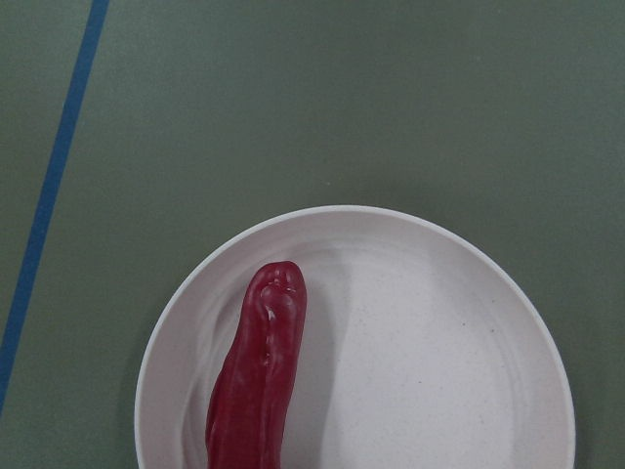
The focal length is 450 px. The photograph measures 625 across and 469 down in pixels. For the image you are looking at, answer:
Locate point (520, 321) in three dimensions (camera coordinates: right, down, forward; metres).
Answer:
(0.094, 0.039, 0.204)

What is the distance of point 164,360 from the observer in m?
0.222

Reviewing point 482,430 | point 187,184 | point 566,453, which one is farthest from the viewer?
point 187,184

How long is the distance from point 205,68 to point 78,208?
0.107m

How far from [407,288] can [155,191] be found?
0.147 metres

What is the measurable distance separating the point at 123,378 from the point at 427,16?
257mm

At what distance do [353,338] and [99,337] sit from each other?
0.462 ft

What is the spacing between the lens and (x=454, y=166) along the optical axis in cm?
23.6

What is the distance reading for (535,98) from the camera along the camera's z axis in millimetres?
234

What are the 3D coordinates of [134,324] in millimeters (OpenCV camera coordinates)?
(-98, 49, 250)

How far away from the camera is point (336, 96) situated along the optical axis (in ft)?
0.804

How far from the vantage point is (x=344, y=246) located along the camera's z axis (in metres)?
0.228

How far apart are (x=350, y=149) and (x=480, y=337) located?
0.378 ft

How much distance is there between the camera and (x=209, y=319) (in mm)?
231

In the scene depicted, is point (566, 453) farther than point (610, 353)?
No

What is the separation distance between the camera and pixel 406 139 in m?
0.239

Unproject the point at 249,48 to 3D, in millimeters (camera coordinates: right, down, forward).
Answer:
(-35, -105, 253)

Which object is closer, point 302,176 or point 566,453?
point 566,453

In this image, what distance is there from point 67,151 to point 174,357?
0.443 feet

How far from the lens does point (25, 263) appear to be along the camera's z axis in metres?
0.259

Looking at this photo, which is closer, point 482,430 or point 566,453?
point 566,453

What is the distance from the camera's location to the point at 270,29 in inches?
9.92

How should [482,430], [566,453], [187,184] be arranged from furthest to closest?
[187,184] → [482,430] → [566,453]
